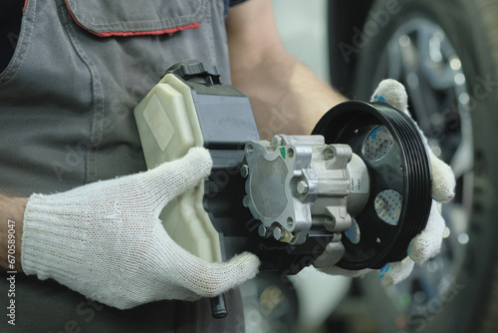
the glove cuff at 51,241 depth from viewpoint: 66.8 centimetres
the white knitted glove at 124,239 depth from viewpoint: 65.4 centimetres
the power steering pump depth from viewpoint: 62.3 centimetres
